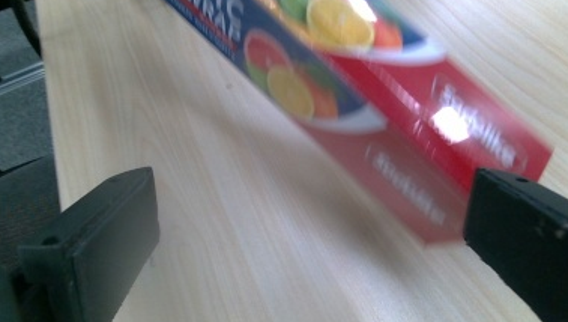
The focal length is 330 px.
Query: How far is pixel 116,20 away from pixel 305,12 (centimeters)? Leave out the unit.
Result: 27.4
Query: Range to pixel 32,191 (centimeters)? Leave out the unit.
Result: 33.6
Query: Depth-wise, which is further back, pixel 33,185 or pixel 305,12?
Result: pixel 33,185
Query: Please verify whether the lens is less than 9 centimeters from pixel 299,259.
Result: No.
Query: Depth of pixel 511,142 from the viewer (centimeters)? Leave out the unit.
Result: 13.5
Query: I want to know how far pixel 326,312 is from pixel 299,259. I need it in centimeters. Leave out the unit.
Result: 3.4
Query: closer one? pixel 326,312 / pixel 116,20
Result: pixel 326,312
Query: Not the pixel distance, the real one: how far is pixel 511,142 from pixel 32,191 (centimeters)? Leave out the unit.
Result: 41.1
